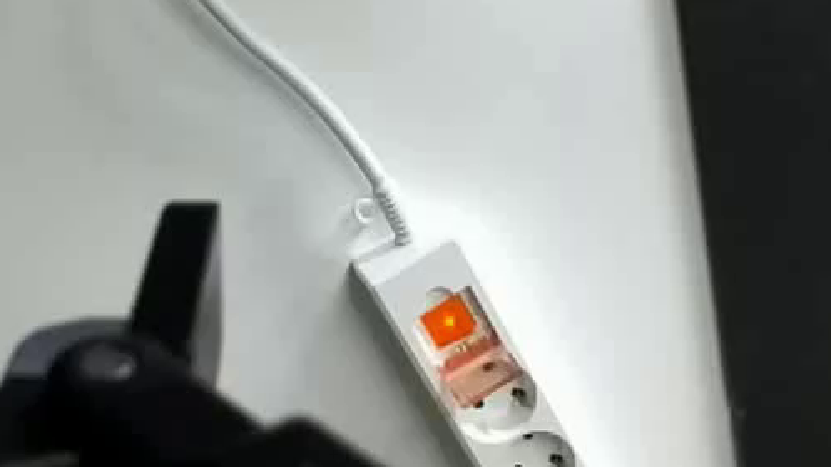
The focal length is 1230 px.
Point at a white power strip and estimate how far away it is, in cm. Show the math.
Position in the image: (427, 293)
Endpoints: (438, 411), (524, 359)
Apparent span = sqrt((524 - 438)^2 + (411 - 359)^2) = 100 px
Physical span ≈ 4.8 cm
Depth = focal length * physical span / apparent span = 1230 * 4.8 / 100 = 59.0 cm
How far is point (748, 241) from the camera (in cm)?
63.8
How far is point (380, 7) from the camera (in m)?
0.58
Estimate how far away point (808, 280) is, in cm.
64.9
